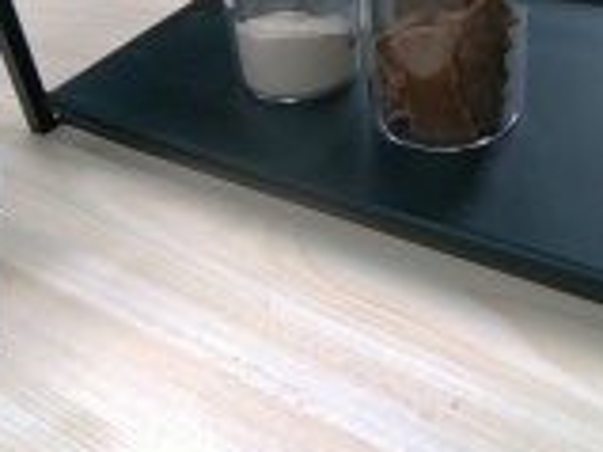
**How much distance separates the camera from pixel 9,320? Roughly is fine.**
30 cm

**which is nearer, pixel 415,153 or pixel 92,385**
Pixel 92,385

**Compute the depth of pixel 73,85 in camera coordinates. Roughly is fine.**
40 cm

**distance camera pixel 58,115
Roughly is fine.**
39 cm

